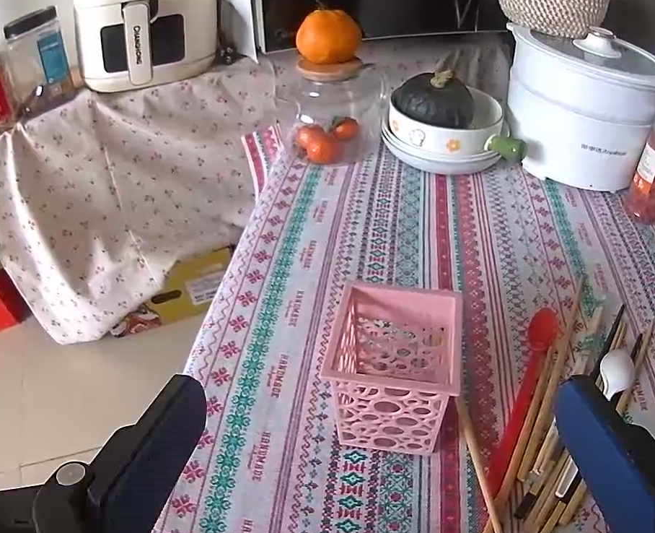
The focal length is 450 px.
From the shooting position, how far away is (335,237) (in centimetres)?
47.9

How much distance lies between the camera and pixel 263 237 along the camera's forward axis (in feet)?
1.586

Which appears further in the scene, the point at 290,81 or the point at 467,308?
the point at 290,81

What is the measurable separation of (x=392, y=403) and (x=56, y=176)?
2.064 ft

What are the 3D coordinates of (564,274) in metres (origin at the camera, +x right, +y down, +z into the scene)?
(0.251, 0.009, 0.423)

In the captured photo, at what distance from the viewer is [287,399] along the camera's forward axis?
34.3cm

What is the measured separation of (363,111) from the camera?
0.584m

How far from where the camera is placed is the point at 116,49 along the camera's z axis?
55.4cm

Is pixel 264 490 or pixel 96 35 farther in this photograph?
pixel 96 35

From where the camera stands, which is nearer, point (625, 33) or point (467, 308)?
point (467, 308)

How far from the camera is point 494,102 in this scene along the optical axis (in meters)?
0.555

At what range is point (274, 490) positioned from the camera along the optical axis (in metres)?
0.287

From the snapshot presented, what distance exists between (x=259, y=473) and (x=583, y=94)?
51.3 cm

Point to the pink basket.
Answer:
(394, 367)

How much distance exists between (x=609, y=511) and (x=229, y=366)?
33.4 centimetres

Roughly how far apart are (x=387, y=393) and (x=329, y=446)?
93 mm

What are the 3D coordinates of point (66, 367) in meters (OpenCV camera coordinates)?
(-0.514, 0.195, 0.741)

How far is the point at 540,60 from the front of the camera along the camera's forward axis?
448 mm
